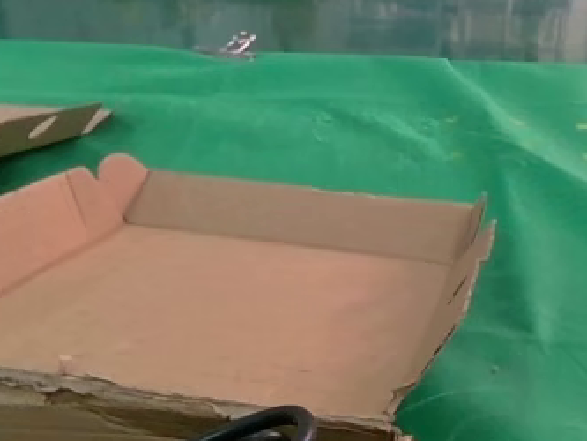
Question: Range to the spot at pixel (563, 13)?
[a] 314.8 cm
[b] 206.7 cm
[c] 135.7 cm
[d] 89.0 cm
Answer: a

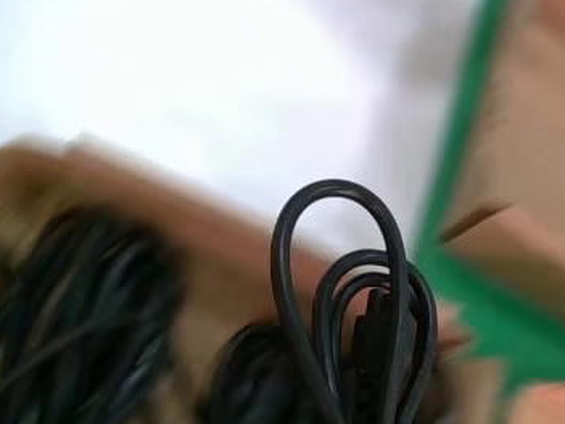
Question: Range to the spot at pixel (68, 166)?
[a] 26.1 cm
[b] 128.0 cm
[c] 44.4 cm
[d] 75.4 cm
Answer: a

